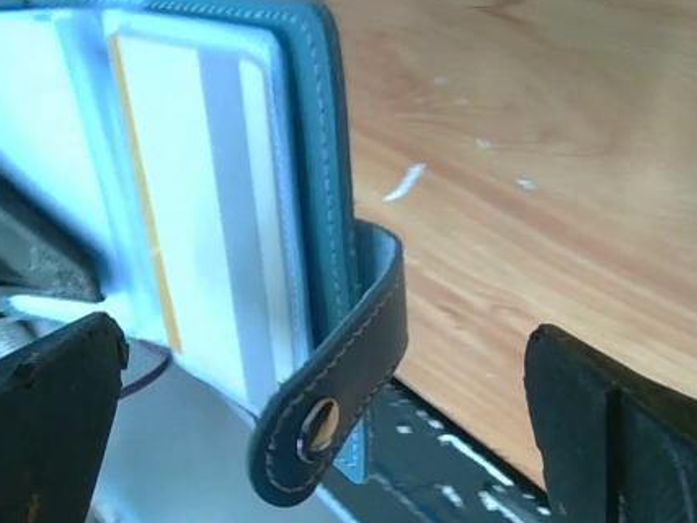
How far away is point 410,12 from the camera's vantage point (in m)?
0.310

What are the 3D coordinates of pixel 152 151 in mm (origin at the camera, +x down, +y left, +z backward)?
(-26, 45, -162)

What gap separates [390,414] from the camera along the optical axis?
405 mm

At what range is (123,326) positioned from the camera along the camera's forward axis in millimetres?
202

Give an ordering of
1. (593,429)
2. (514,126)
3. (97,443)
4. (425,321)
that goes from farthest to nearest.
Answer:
(425,321)
(514,126)
(97,443)
(593,429)

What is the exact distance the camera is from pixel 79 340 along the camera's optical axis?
0.127 meters

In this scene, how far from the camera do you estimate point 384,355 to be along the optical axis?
5.46 inches

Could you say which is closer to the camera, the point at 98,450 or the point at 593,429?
the point at 593,429

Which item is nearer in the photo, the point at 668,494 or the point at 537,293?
the point at 668,494

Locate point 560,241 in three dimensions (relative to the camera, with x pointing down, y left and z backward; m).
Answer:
(-0.008, -0.086, -0.283)

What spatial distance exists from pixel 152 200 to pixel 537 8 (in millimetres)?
170

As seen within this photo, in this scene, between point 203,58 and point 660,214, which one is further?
point 660,214

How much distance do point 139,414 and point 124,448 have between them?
0.102 metres

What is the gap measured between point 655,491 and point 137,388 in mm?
686

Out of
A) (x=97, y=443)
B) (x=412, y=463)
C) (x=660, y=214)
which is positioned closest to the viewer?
(x=97, y=443)

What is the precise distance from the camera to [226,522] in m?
0.631

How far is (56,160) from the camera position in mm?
182

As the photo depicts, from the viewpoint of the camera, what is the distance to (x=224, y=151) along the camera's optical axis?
0.145 metres

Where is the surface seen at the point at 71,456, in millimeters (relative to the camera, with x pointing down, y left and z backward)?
(34, 48, -121)

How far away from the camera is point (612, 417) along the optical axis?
0.308ft

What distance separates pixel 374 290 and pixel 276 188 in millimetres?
28

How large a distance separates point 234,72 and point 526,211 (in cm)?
18.7

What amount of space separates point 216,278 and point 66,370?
52 mm
